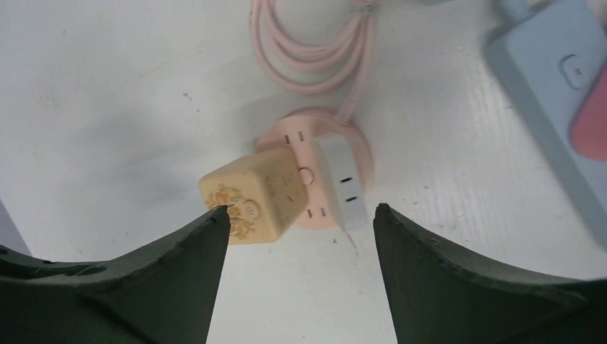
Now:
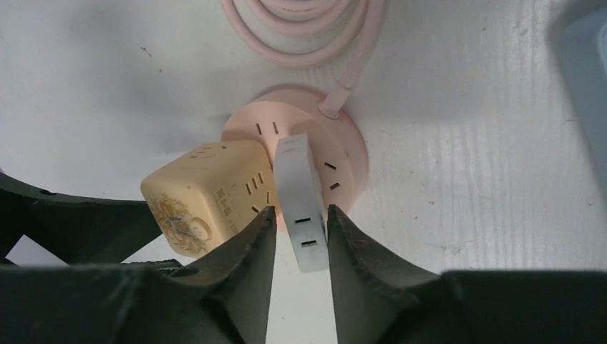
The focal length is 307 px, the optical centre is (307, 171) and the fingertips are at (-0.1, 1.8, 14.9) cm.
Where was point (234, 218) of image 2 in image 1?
[277, 200]
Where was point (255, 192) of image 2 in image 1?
[289, 184]
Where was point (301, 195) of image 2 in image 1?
[343, 162]
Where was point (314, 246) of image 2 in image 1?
[356, 202]
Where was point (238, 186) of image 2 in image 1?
[278, 176]
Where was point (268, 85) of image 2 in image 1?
[289, 110]
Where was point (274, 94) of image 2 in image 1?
[296, 113]
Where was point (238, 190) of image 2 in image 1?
[278, 179]
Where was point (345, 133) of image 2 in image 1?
[354, 136]
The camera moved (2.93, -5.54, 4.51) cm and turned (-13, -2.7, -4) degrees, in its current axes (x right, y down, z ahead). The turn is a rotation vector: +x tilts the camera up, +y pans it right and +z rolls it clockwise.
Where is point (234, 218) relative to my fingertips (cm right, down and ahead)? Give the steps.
Match in image 1: (277, 200)
Lens distortion: small
With the camera's turn undone = (277, 200) rotated by (13, 2.7, 4) degrees = (292, 128)
Shift in y = 128 − 218 = -90 px
Pixels from centre = 128 − 171 = -43 px
Depth = (focal length × move down − pixels from centre × move ahead) / shift = (307 × (-5.54) − (-43) × 4.51) / (-90) = (-1700.78 − (-193.93)) / (-90) = -1506.85 / (-90) = 16.7 cm
Right of the camera = (x − centre x) × depth / focal length = (234 − 307) × 16.7 / 307 = -4.0 cm
Down from the camera = (y − centre y) × depth / focal length = (218 − 171) × 16.7 / 307 = 2.6 cm
From the fingertips = (right, down, depth) − fingertips = (-4.0, 2.6, 16.7) − (-0.1, 1.8, 14.9) = (-3.9, 0.8, 1.8) cm
Between the fingers? no
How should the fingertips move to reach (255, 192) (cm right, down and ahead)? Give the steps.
Match in image 1: (289, 184)
Lens distortion: small
With the camera's turn undone = (289, 184) rotated by (13, 2.7, 4) degrees = (305, 113)
Shift in y = 113 − 192 = -79 px
Pixels from centre = 113 − 171 = -58 px
Depth = (focal length × move down − pixels from centre × move ahead) / shift = (307 × (-5.54) − (-58) × 4.51) / (-79) = (-1700.78 − (-261.58)) / (-79) = -1439.2 / (-79) = 18.2 cm
Right of the camera = (x − centre x) × depth / focal length = (255 − 307) × 18.2 / 307 = -3.1 cm
Down from the camera = (y − centre y) × depth / focal length = (192 − 171) × 18.2 / 307 = 1.2 cm
From the fingertips = (right, down, depth) − fingertips = (-3.1, 1.2, 18.2) − (-0.1, 1.8, 14.9) = (-3.0, -0.6, 3.3) cm
Between the fingers? no
